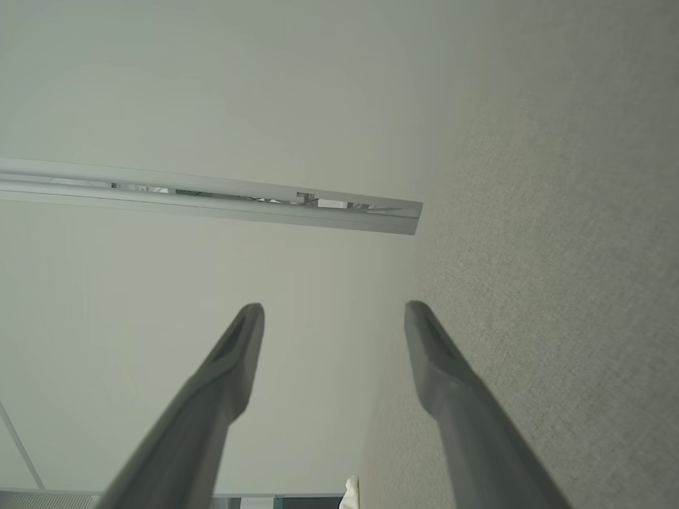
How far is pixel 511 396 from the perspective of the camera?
0.188 metres

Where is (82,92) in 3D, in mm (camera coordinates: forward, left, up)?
(585, 430, 271)

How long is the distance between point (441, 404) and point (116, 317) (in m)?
0.849

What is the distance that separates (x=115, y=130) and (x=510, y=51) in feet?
2.084

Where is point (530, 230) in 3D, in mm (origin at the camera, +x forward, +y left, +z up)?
(190, -102, 13)

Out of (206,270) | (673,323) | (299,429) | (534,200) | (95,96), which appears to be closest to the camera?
(673,323)

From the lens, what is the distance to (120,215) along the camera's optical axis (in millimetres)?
672

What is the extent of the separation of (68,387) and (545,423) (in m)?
1.017

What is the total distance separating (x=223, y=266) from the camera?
2.394 ft

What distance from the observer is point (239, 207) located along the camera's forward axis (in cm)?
69.2

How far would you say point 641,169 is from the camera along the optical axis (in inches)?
5.21

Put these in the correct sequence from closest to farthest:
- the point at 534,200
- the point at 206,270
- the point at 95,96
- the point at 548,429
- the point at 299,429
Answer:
the point at 548,429, the point at 534,200, the point at 95,96, the point at 206,270, the point at 299,429

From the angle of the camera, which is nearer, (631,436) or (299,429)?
(631,436)

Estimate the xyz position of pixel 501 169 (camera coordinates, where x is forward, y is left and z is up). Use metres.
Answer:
(0.229, -0.103, 0.054)

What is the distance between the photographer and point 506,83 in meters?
0.236

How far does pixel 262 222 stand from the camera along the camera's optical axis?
2.316ft

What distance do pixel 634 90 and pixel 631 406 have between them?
12.1 cm

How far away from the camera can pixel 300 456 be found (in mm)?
978

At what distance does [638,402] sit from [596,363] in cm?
2.1

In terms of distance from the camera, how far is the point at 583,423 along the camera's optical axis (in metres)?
0.142

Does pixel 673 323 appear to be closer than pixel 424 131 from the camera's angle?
Yes

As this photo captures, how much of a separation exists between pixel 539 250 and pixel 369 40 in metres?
0.546

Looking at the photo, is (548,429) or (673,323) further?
(548,429)
